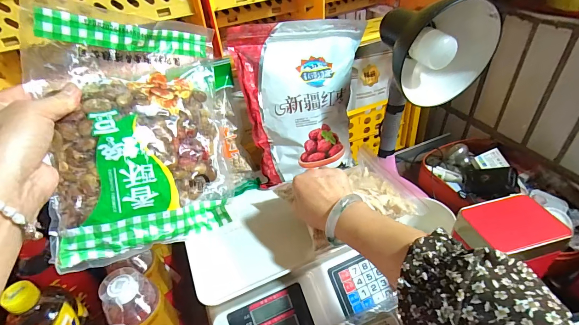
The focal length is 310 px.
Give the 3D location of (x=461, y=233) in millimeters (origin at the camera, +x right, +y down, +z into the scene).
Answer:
(210, 87, 381)

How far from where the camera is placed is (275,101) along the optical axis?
48.5 cm

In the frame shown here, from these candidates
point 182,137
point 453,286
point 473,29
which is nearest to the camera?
point 453,286

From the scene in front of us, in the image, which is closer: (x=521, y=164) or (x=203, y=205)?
(x=203, y=205)

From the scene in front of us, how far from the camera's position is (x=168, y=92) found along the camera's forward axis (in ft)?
1.017

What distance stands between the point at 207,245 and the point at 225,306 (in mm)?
95

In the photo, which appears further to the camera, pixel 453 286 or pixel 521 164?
pixel 521 164

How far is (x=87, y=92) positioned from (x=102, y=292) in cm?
22.0

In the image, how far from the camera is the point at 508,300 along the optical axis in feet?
0.735

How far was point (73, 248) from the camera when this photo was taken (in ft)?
0.831

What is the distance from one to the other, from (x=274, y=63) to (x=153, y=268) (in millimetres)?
342

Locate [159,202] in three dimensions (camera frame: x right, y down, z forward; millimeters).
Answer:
(-122, 37, 286)

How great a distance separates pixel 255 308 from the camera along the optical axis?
0.416 m

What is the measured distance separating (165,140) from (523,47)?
2.032ft

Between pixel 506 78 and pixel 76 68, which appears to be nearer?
pixel 76 68

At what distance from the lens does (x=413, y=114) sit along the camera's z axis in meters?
0.718

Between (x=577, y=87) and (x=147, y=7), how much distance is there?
66.5cm

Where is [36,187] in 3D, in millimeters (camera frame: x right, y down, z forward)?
(-182, 18, 220)

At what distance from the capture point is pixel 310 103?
1.601 ft

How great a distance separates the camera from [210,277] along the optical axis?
42.6cm

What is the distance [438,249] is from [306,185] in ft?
0.556

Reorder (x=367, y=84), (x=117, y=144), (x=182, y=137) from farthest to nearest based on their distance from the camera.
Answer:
1. (x=367, y=84)
2. (x=182, y=137)
3. (x=117, y=144)

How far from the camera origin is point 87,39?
0.274 metres
